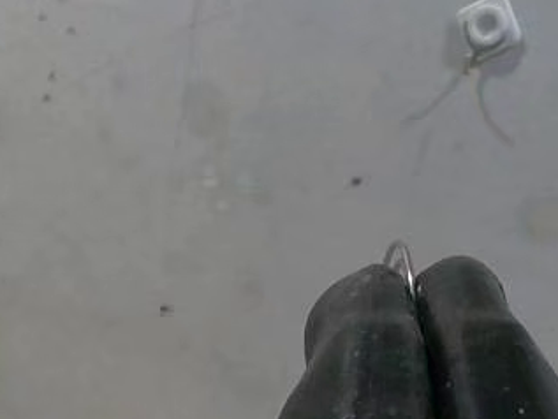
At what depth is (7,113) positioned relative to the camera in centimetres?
81.2

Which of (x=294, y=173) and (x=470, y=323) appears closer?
(x=470, y=323)

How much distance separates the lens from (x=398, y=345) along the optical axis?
0.070 metres

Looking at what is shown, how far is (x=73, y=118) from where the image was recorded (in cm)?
75.5

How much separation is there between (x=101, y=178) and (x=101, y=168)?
1.1 cm

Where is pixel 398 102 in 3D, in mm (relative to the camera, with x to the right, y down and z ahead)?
(95, -83, 560)

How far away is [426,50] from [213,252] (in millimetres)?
271

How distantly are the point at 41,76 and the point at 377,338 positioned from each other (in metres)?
0.764

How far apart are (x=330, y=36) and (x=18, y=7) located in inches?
14.86

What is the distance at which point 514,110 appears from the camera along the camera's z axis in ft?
1.689

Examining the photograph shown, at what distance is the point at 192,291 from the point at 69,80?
0.252m

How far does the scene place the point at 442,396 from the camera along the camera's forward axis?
0.217 ft

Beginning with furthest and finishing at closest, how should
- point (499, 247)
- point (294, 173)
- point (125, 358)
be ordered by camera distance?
1. point (125, 358)
2. point (294, 173)
3. point (499, 247)

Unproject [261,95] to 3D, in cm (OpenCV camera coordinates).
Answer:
(-1.4, -9.7, 62.6)

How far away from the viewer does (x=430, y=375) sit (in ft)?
0.231

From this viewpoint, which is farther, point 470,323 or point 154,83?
point 154,83

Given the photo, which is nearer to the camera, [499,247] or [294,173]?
[499,247]

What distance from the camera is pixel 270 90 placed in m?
0.621

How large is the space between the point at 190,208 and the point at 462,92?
0.280m

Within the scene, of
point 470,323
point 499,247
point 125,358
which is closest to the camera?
point 470,323

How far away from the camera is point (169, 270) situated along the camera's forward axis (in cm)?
70.6

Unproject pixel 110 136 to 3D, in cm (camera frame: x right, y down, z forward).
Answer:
(-16.5, -7.1, 72.8)

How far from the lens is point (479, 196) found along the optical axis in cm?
53.5
